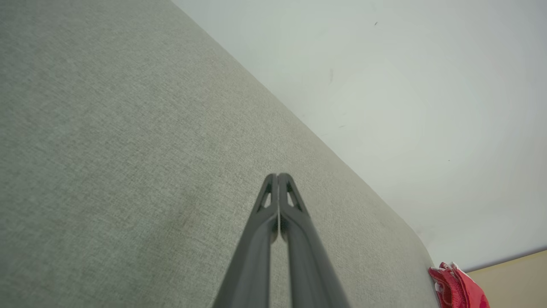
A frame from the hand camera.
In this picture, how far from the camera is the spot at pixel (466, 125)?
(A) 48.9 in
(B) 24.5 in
B
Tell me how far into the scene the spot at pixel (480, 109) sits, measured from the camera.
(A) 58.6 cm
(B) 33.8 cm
A
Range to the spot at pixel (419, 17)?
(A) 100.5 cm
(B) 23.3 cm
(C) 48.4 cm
C
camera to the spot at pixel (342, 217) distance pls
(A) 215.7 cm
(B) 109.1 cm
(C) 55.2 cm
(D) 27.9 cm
D
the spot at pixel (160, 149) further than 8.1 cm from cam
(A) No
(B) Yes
B
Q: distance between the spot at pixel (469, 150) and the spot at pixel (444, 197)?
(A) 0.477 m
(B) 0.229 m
B
